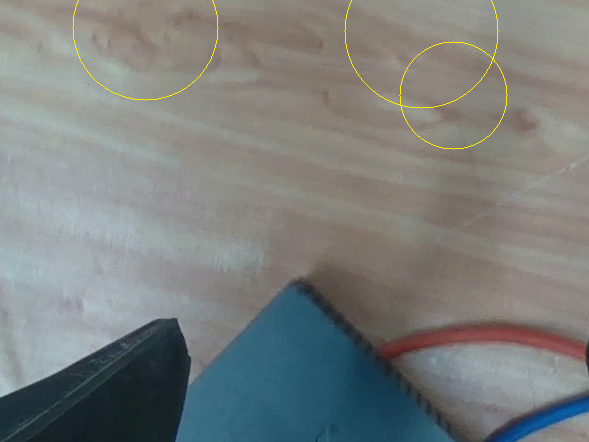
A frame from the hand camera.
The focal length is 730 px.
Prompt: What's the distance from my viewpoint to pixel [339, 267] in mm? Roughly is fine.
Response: 274 millimetres

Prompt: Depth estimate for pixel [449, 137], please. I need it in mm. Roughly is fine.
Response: 268 millimetres

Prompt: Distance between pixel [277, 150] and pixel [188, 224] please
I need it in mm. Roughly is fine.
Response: 43 millimetres

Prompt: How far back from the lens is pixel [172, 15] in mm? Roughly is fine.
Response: 276 millimetres

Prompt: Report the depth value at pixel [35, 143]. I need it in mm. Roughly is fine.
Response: 283 millimetres

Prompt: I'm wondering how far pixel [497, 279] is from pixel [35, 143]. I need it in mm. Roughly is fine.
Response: 179 millimetres

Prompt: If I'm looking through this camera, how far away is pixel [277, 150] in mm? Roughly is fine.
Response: 274 millimetres

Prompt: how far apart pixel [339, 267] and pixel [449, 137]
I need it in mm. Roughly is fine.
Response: 64 millimetres

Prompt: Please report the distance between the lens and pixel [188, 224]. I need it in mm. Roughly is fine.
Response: 279 millimetres

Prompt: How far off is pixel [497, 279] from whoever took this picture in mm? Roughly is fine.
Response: 269 millimetres

